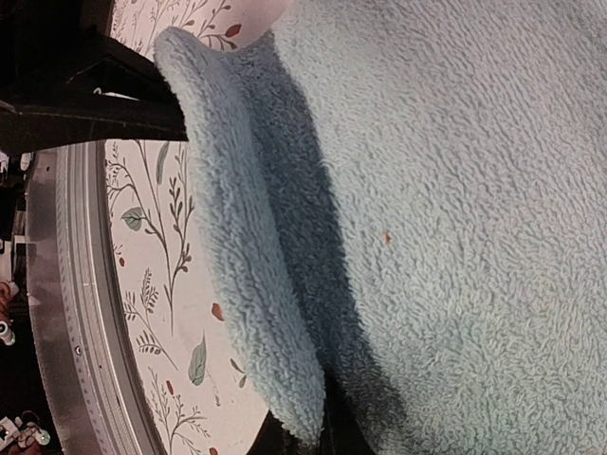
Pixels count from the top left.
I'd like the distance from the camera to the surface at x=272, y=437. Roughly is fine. around 6 cm
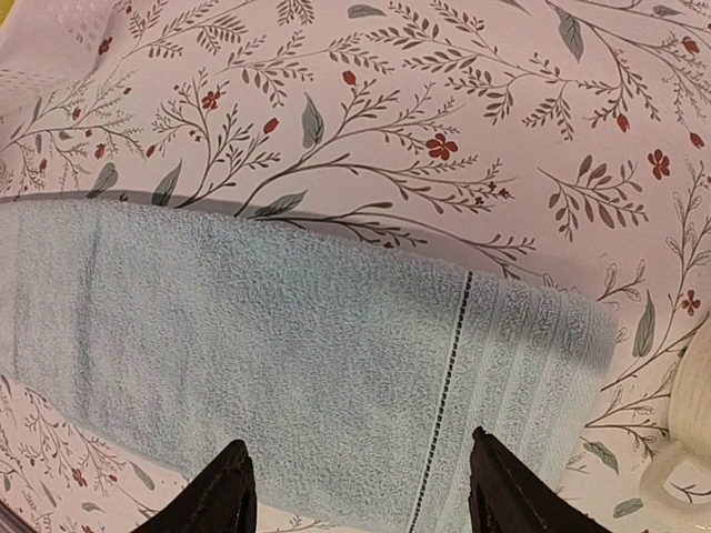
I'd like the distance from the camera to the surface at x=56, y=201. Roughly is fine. around 21 cm
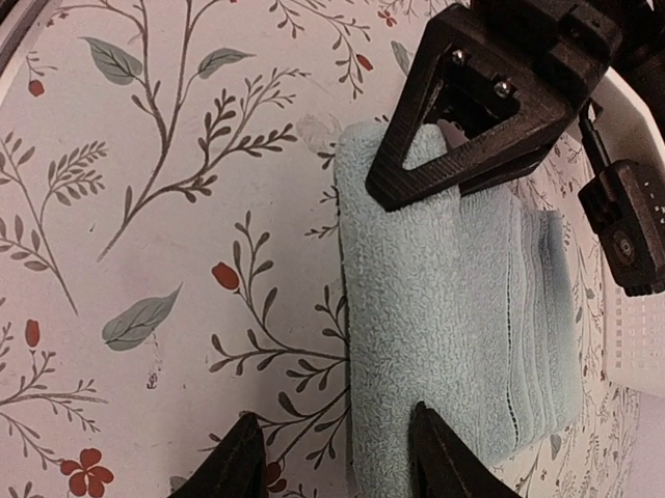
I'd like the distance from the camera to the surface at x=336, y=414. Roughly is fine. around 13 cm
